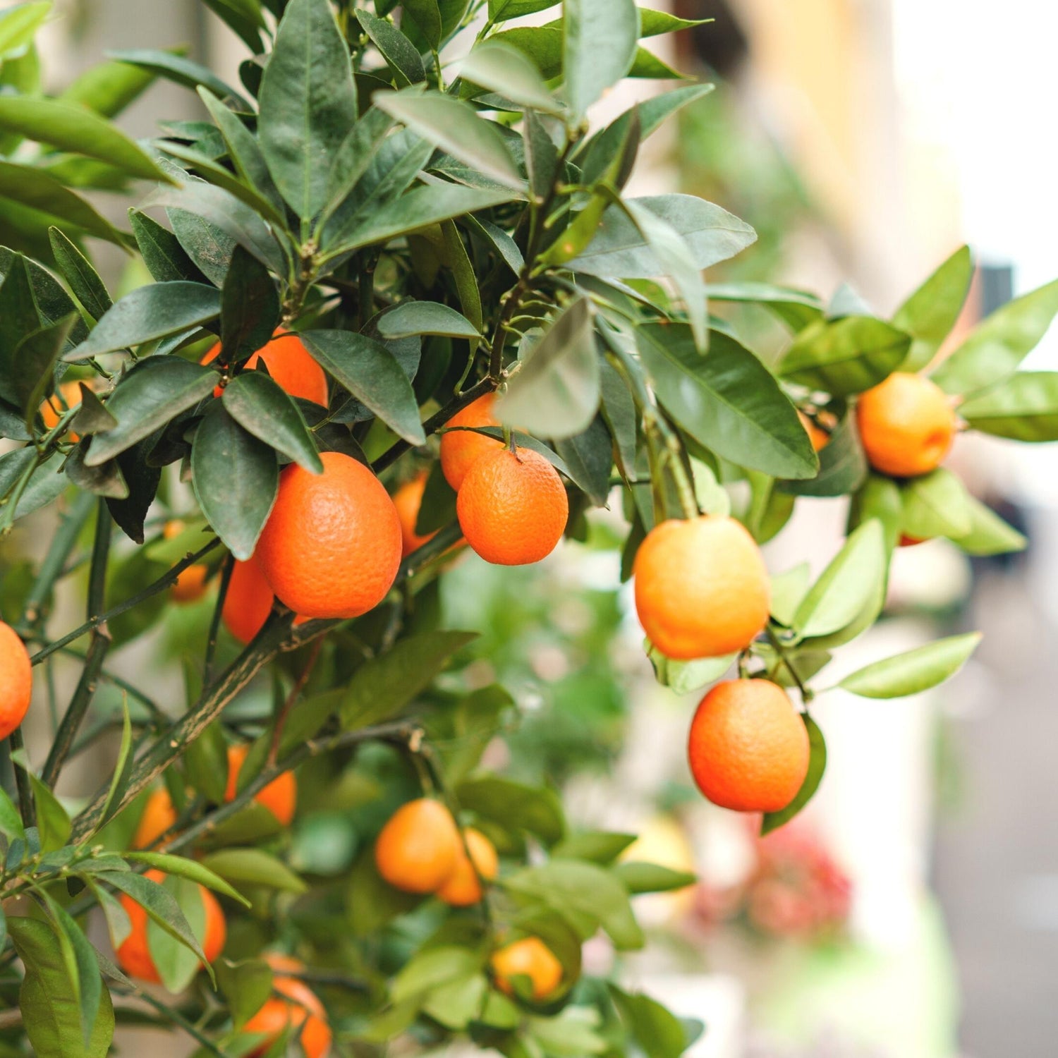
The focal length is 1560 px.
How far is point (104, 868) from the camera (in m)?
0.484
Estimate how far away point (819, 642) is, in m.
0.586
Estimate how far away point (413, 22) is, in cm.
53.3
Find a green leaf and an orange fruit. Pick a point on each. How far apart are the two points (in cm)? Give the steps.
Green leaf: pixel (727, 400), depth: about 46.1 cm
Orange fruit: pixel (330, 539), depth: about 46.4 cm
Offset across the image: about 12.5 cm
Depth offset = 46.4 - 46.1 = 0.3 cm
Straight-line distance = sqrt(offset across the image^2 + depth offset^2) = sqrt(12.5^2 + 0.3^2) = 12.5 cm
